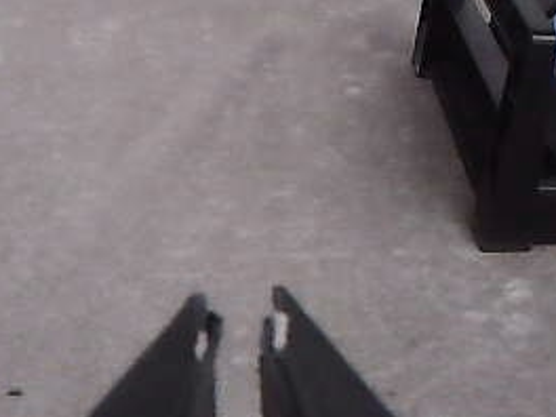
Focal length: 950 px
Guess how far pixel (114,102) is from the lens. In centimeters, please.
37.0 cm
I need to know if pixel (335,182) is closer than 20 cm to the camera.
no
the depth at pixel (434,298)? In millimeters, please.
298 mm
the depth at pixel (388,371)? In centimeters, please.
27.4 cm
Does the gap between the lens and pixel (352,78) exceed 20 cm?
yes
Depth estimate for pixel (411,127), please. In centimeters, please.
37.0 cm
